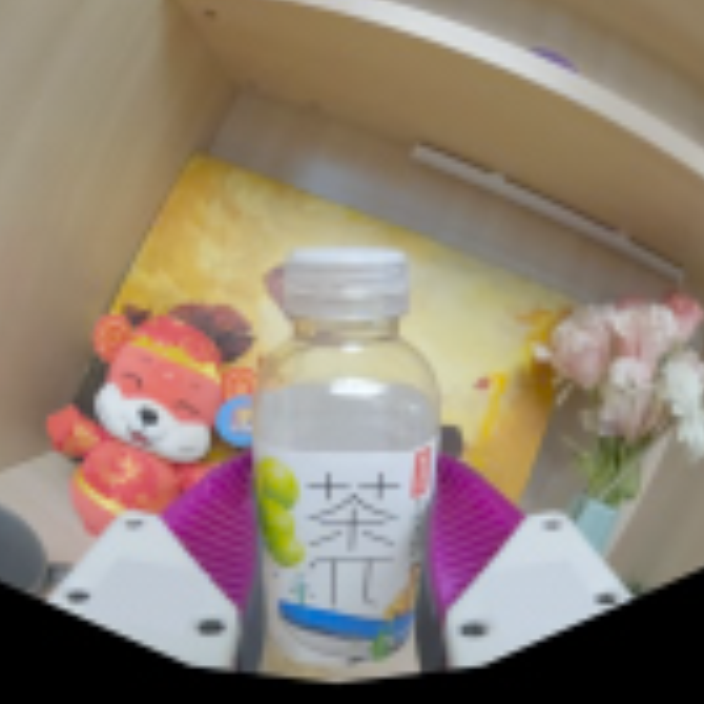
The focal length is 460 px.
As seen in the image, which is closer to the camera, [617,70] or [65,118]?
[65,118]

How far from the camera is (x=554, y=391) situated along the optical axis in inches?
18.57

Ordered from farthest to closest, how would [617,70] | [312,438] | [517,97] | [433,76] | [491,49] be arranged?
[617,70], [433,76], [517,97], [491,49], [312,438]

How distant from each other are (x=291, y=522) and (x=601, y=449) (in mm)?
410

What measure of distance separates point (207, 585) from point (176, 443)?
0.314m

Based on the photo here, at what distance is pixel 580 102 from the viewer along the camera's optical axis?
0.264 meters

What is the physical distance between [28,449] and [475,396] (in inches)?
19.36

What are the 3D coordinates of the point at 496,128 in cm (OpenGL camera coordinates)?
(13.6, 19.9, -37.1)

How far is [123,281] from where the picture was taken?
47.9cm

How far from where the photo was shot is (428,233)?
1.709 feet

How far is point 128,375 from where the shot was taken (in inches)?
14.55

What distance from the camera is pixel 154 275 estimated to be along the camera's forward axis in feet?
1.575

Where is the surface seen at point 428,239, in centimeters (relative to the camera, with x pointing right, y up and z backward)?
(8.5, 12.2, -49.0)

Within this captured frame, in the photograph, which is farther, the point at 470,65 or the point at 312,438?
the point at 470,65

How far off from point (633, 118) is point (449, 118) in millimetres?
182

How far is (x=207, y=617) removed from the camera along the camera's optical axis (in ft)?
0.241

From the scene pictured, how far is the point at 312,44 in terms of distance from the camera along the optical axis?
33.1cm

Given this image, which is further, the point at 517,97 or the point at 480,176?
the point at 480,176

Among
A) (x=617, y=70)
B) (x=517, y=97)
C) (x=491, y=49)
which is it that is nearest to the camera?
(x=491, y=49)

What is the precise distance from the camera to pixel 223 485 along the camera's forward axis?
126mm

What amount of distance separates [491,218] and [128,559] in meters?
0.523

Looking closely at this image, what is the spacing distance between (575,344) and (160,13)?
1.566 feet

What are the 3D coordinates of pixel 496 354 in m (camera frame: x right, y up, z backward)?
(0.154, -0.006, -0.477)
